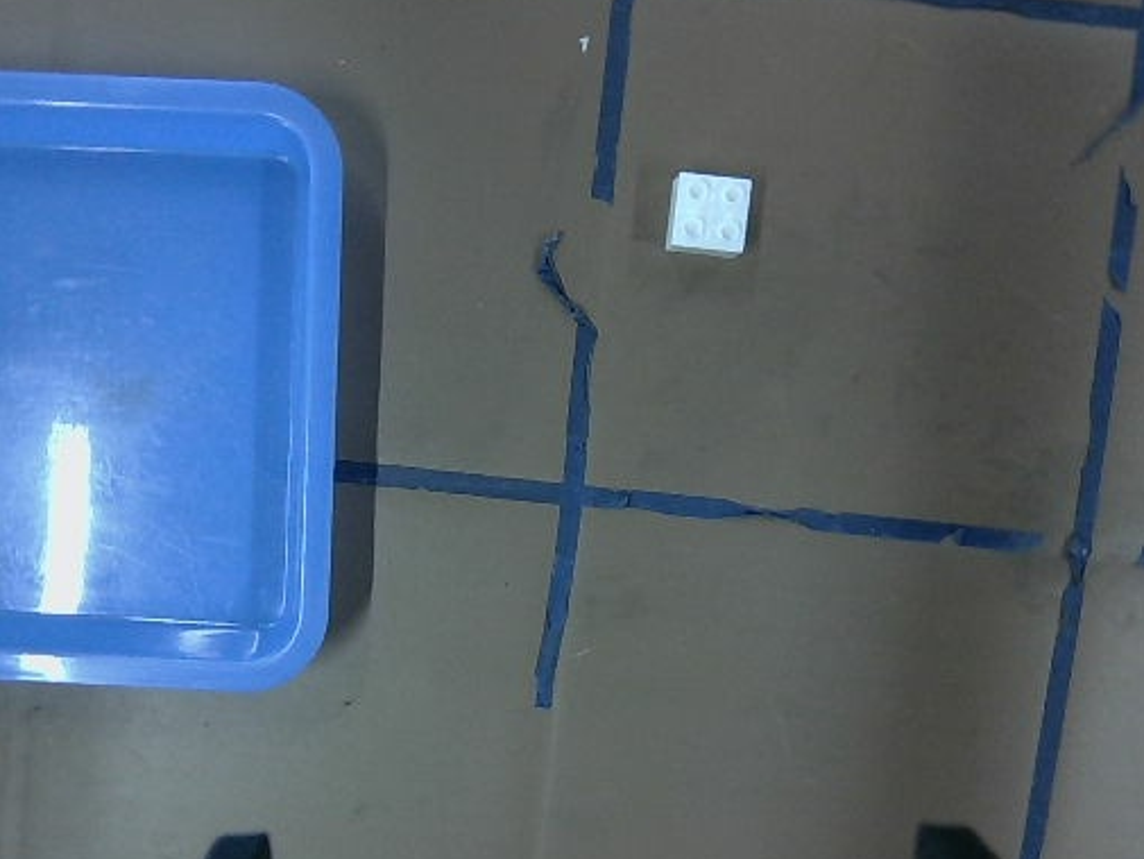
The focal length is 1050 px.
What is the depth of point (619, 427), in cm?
48.5
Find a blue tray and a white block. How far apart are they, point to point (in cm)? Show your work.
Blue tray: at (60, 286), depth ≈ 48.1 cm
White block: at (710, 202), depth ≈ 45.9 cm
Gap in the image plane ≈ 29.4 cm
Depth gap = 48.1 − 45.9 = 2.2 cm
Total distance = √(gap in the image plane² + depth gap²) = √(29.4² + 2.2²) = 29.5 cm
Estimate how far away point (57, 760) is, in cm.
49.9
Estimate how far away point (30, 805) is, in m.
0.501
